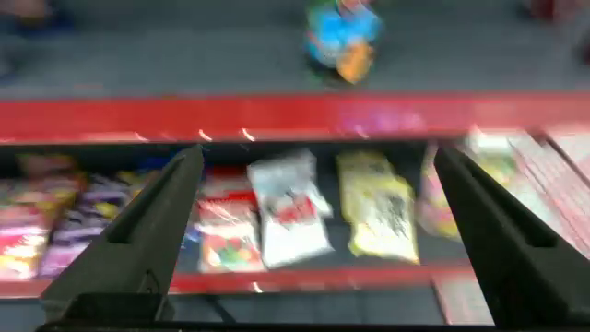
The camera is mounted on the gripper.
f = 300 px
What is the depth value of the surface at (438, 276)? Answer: 0.63 m
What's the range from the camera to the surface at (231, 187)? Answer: 0.70 m
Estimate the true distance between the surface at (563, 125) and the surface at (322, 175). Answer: 0.48 m
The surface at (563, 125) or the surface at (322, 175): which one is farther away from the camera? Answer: the surface at (322, 175)
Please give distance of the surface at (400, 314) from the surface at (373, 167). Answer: 0.48 m
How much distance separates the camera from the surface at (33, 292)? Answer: 0.60 m
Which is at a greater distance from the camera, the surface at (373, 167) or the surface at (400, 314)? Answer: the surface at (400, 314)
